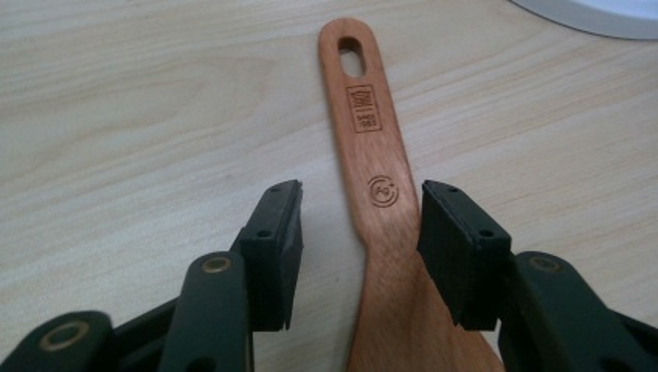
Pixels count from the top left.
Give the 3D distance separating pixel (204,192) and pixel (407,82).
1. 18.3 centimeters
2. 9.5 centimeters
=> 2
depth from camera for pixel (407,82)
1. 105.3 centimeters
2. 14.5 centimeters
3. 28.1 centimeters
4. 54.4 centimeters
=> 2
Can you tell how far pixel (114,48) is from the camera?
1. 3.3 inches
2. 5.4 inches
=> 2
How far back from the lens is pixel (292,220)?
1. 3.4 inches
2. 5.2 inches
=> 1
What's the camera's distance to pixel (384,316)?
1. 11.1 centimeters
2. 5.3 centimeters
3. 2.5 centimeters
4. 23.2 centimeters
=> 1
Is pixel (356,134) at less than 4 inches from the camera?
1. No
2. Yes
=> 1
